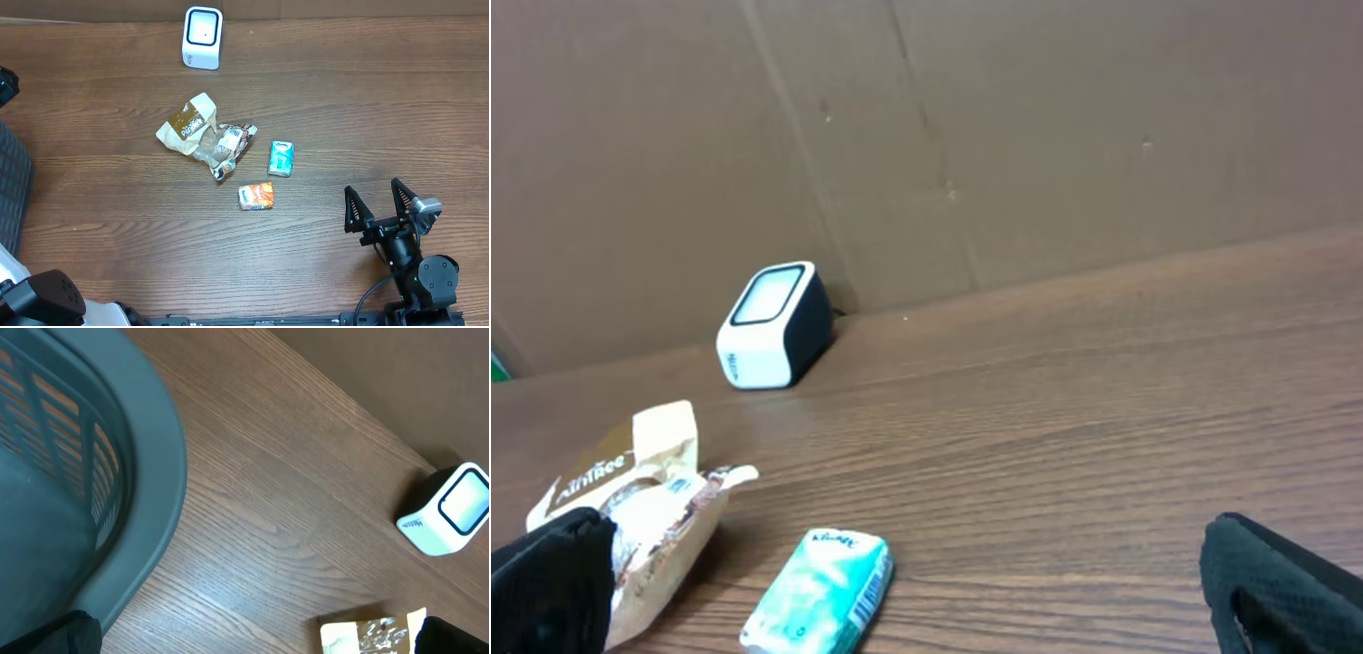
(1) Tell me how to nudge the arm so it's aiming right at the tan bag @ (372, 646).
A. right 148 mm, then down 264 mm B. left 148 mm, then down 264 mm C. left 148 mm, then up 264 mm D. right 148 mm, then up 264 mm
Solution: A. right 148 mm, then down 264 mm
(2) How far in front of the tool tip does the tan bag @ (372, 646) sit along the tool axis, ignoring sideways offset?
A. 330 mm B. 467 mm C. 233 mm
Solution: C. 233 mm
